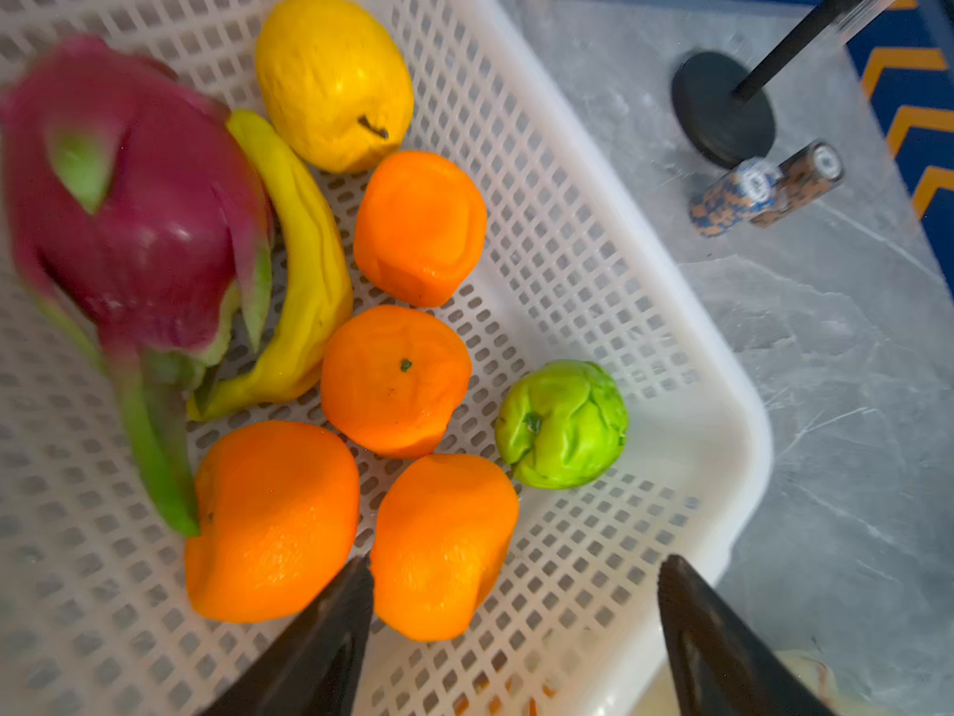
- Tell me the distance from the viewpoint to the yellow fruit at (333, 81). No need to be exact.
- 19 cm.
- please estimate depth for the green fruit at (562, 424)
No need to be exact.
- 19 cm.
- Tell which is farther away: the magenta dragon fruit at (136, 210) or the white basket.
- The white basket.
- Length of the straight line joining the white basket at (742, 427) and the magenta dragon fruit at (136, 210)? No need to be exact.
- 26 cm.
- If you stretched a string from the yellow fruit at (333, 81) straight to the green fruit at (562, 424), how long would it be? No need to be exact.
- 18 cm.
